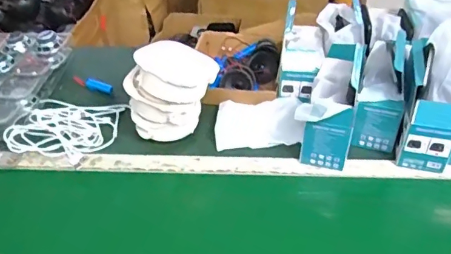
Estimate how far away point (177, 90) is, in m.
0.845
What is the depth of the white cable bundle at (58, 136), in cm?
98.5
